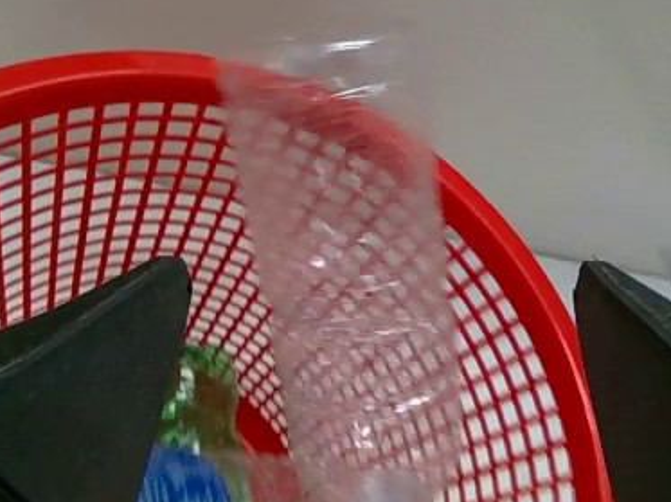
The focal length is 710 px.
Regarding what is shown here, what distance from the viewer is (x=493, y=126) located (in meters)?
0.450

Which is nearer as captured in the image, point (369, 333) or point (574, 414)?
point (574, 414)

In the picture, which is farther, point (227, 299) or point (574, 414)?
point (227, 299)

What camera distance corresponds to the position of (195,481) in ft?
0.854

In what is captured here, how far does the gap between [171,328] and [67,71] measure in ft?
0.403

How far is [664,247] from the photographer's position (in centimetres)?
57.7

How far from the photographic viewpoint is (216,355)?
0.364 metres

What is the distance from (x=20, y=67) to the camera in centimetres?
22.8

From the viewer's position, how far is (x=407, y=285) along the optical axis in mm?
296

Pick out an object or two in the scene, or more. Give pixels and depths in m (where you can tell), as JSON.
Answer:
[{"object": "green bottle", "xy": [207, 380], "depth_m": 0.353}, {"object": "clear bottle", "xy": [355, 243]}]

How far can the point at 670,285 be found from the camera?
62.8 cm

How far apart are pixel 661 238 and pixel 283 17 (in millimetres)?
372

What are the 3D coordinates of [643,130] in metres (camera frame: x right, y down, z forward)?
(0.208, -0.081, 0.455)

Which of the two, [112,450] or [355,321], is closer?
[112,450]

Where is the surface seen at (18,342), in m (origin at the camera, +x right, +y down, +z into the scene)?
(-0.043, 0.012, 0.103)

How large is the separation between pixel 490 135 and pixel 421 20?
0.107 meters

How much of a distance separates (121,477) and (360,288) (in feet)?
0.587

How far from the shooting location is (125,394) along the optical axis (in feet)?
0.414
